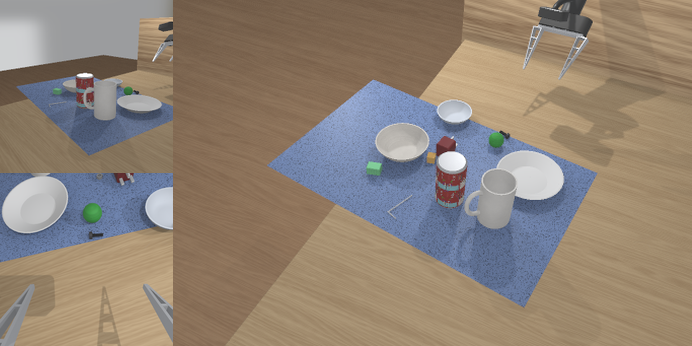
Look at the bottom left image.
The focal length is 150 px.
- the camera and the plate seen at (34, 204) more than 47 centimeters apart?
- no
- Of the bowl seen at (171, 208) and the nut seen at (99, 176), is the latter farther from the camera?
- yes
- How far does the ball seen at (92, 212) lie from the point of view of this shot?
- approx. 28 centimeters
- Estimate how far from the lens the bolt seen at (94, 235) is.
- approx. 29 centimeters
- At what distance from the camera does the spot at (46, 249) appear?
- approx. 31 centimeters
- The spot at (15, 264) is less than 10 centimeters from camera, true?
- no
